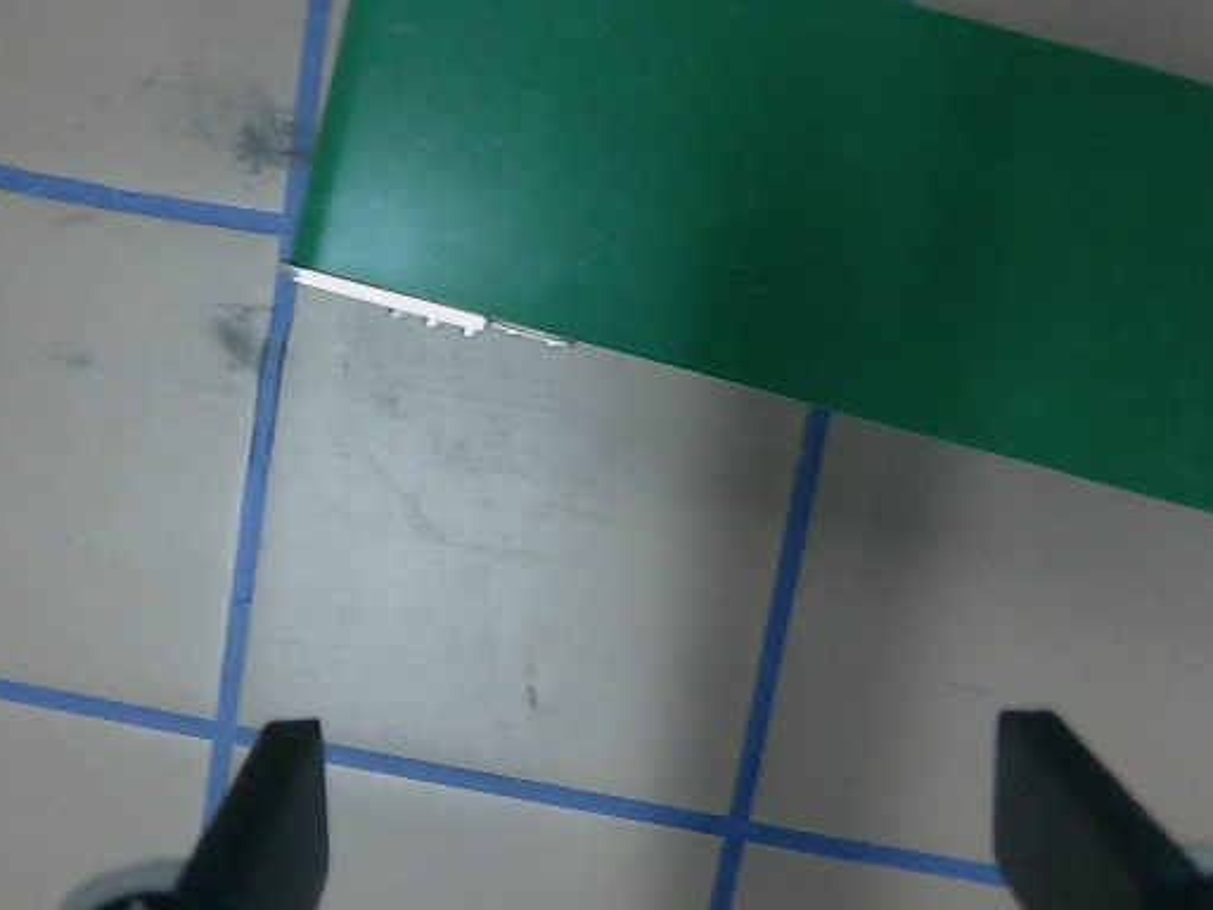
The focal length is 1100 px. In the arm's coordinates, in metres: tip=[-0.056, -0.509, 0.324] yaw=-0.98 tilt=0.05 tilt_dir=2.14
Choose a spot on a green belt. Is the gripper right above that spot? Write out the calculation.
Green belt: pixel (610, 133)
Where the gripper would land: (633, 397)
Offset right in the image ≈ -0.009 m
Offset up in the image ≈ 0.109 m
Image right, in the arm's axes = (cos(yaw), sin(yaw)) = (cos(-0.98), sin(-0.98)) = (0.557, -0.830)
Image up, in the arm's axes = (-sin(yaw), cos(yaw)) = (0.830, 0.557)
Move = offset right * image right + offset up * image up = -0.009 * (0.557, -0.830) + 0.109 * (0.830, 0.557) = (0.085, 0.068) m
Target = tip + move = (-0.056, -0.509) + (0.085, 0.068) = (0.029, -0.441) m
Distance to move = sqrt(0.085^2 + 0.068^2) = 0.109 m
Lined up (within 0.02 m)? 0.109 >= 0.02, so no
